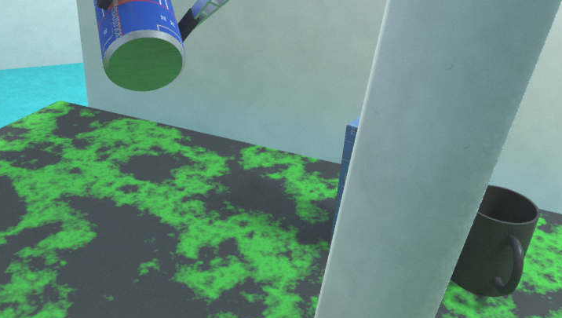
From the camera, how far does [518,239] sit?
582 millimetres

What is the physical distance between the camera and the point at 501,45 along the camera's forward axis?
0.725 ft

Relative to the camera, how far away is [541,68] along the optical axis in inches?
31.83

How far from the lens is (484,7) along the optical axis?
213 mm

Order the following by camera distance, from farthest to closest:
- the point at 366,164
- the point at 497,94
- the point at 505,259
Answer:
the point at 505,259
the point at 366,164
the point at 497,94

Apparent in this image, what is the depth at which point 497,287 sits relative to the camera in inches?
23.44

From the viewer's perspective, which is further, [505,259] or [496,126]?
[505,259]

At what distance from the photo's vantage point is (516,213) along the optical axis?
63.7cm

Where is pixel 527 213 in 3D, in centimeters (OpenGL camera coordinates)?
(29.4, -6.5, -62.2)

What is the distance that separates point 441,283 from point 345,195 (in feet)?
0.249

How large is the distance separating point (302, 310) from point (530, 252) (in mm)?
341

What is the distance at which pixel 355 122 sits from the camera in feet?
1.956

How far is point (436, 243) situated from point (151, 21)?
30.1 cm

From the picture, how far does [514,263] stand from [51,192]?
621 millimetres

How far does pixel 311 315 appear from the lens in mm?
571

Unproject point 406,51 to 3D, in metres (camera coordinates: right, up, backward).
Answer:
(0.058, 0.050, -0.238)

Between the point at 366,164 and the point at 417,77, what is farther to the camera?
the point at 366,164

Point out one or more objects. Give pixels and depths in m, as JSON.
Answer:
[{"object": "mug", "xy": [497, 243], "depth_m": 0.585}, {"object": "can", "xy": [140, 32], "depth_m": 0.428}]
